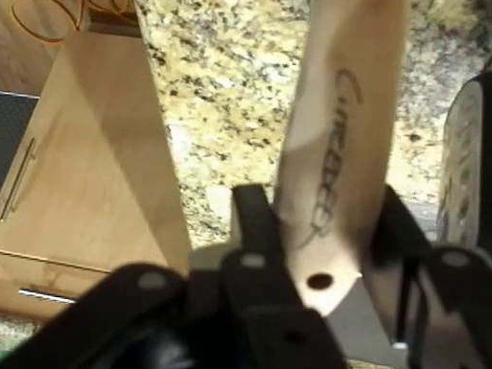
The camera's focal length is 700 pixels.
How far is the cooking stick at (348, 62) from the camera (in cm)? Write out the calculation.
Actual size: about 2.0 cm
Opposite edges: (304, 55), (400, 71)
Size in the image = sqrt((400 - 304)^2 + (71 - 55)^2) = 97 px
Depth = focal length * actual size / size in the image = 700 * 2.0 / 97 = 14.4 cm
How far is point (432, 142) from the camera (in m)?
0.50
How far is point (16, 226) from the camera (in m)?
1.47
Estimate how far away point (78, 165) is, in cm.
154.6
